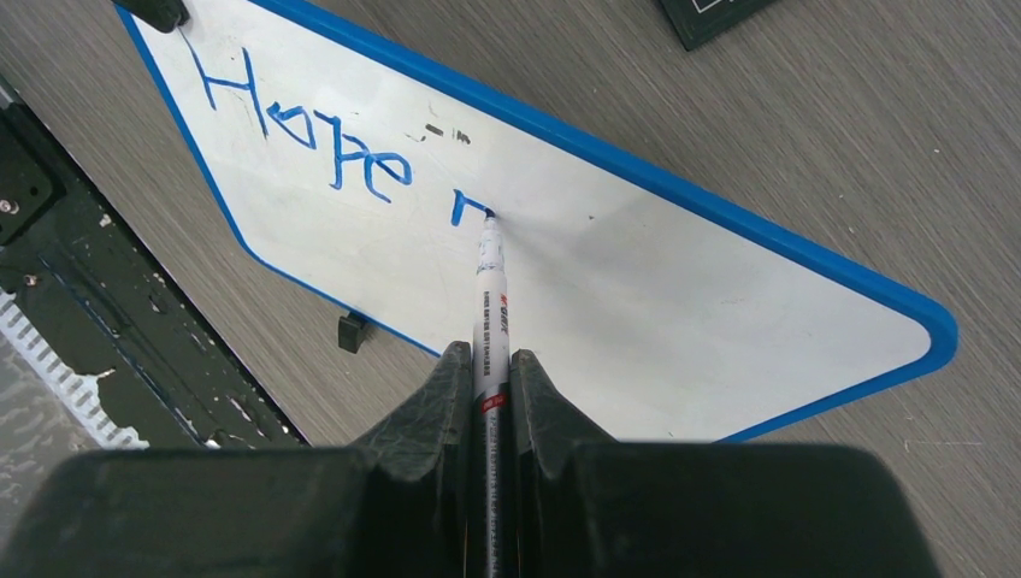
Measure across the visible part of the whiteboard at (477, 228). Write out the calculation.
Physical size ≈ 29.8 cm
Opposite edges: (153, 76), (846, 401)
Apparent size = √((846 − 153)² + (401 − 76)²) = 765 px
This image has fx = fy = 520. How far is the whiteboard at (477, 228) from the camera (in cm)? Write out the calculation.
Distance from the camera = focal length × physical size ÷ apparent size = 520 × 29.8 ÷ 765 = 20.3 cm
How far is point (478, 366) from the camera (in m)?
0.135
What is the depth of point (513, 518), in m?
0.102
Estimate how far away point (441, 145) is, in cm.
17.1
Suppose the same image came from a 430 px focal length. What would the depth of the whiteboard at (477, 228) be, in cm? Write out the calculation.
Distance from the camera = focal length × physical size ÷ apparent size = 430 × 29.8 ÷ 765 = 16.8 cm
